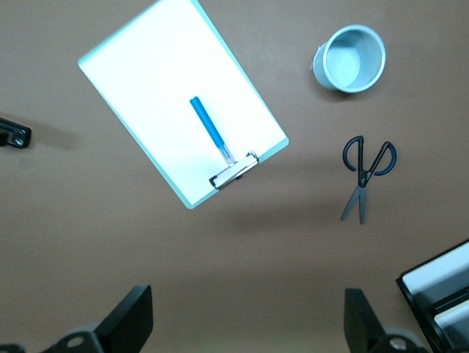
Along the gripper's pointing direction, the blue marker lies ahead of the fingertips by 40.7 centimetres.
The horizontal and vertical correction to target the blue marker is 9.6 centimetres to the left and 9.4 centimetres up.
